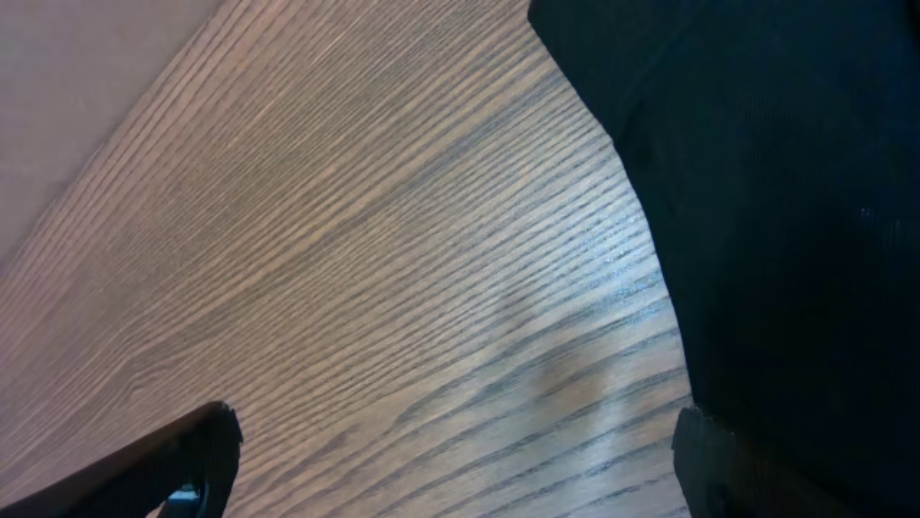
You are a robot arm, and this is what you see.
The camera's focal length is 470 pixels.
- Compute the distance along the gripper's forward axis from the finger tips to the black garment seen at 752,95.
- That'd be 7.5 cm.
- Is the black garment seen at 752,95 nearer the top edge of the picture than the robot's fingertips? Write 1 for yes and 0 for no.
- 1.
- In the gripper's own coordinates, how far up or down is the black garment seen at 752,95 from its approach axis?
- It's 5.8 cm up.
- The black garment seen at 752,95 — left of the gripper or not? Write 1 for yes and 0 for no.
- 0
